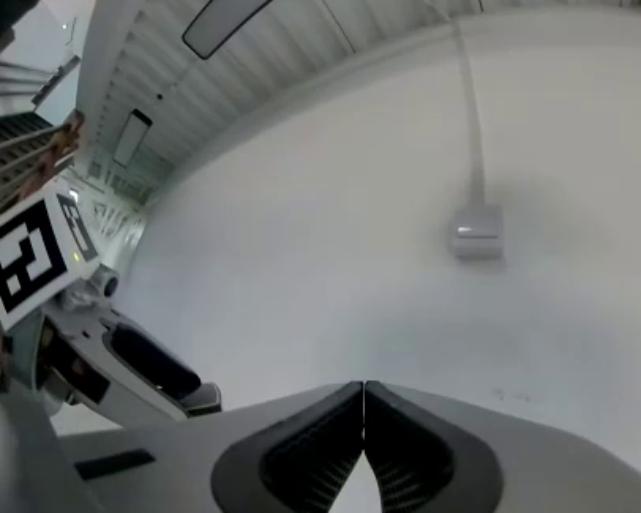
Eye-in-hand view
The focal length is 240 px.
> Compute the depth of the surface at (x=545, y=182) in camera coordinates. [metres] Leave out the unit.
0.310
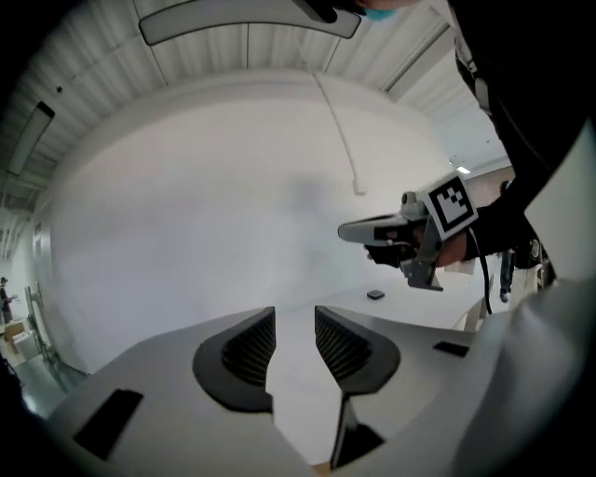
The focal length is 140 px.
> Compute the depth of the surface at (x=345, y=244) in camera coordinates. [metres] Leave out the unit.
0.744
